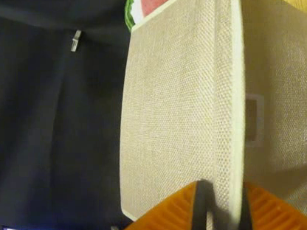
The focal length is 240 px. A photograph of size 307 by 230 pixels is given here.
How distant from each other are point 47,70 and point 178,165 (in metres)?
1.03

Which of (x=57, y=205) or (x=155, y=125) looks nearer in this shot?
(x=155, y=125)

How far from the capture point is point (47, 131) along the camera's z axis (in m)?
1.02

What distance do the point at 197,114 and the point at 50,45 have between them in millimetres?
1078

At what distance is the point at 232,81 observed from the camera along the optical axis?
119 mm

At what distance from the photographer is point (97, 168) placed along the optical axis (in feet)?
3.56

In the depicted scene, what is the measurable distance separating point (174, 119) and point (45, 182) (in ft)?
3.38

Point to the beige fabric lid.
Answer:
[179, 98]

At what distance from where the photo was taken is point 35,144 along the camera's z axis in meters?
0.99

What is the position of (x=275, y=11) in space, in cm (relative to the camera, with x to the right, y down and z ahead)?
(9.4, -9.6, 16.0)

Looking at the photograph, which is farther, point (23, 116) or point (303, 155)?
point (23, 116)

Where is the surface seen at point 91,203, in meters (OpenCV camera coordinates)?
(-0.320, 0.475, 1.059)

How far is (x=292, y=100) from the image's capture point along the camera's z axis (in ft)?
0.55

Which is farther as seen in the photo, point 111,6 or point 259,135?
point 111,6

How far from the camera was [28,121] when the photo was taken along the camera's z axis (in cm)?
98.7

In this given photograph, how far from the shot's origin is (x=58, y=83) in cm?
104.7

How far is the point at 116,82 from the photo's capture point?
113.5cm

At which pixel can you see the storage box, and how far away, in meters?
(290, 105), 0.166 meters

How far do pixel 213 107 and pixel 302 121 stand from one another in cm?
9.8
